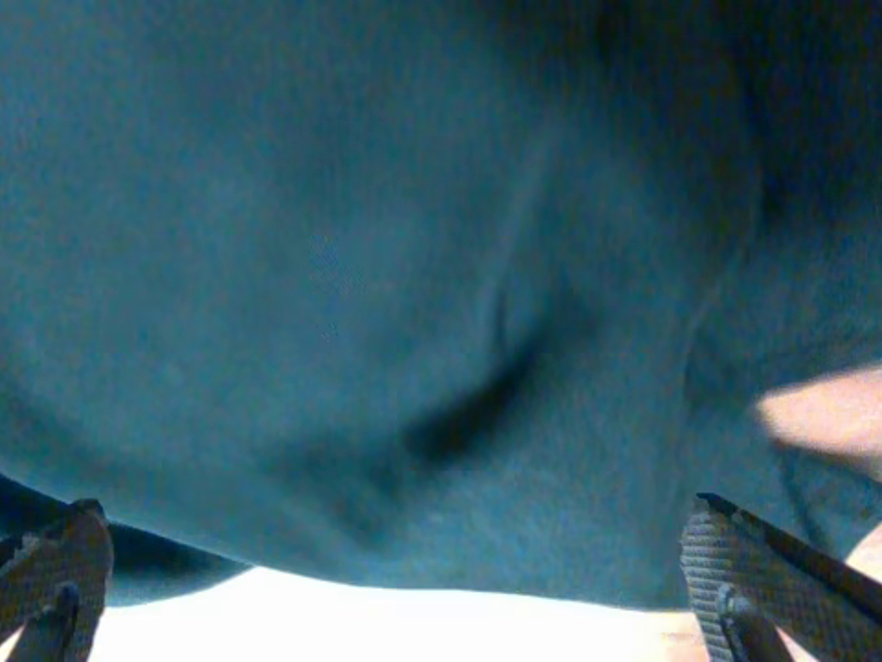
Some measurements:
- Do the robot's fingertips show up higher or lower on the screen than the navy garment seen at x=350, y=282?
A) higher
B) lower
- B) lower
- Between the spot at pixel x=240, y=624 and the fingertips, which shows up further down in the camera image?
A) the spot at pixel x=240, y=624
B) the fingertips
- A) the spot at pixel x=240, y=624
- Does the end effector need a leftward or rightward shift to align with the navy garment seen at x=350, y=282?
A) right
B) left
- B) left
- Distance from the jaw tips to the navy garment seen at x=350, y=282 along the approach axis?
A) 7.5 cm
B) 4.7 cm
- A) 7.5 cm
